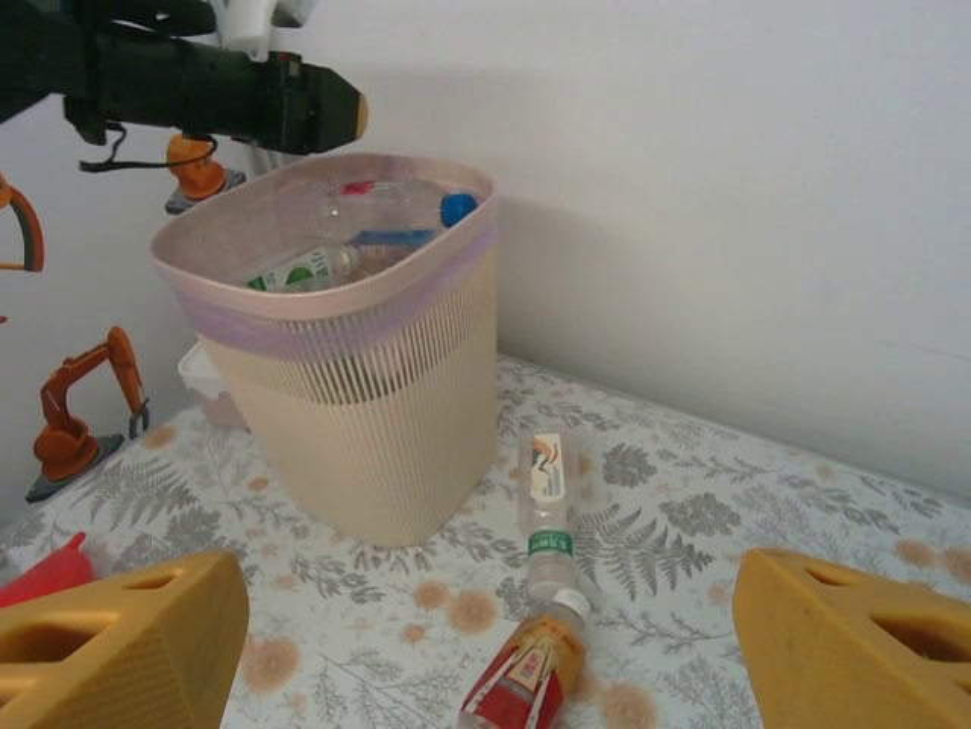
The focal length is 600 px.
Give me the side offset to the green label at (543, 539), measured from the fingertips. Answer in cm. 4.9 cm right.
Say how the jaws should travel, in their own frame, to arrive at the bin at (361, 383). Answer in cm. 9.3 cm left, 13.6 cm down, 31.9 cm forward.
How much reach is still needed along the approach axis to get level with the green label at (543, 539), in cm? 33.3 cm.
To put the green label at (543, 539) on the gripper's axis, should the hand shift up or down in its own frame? Down.
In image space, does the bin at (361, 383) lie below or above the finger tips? Above.
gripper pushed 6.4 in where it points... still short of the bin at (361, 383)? Yes.
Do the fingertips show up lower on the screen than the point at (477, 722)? No.
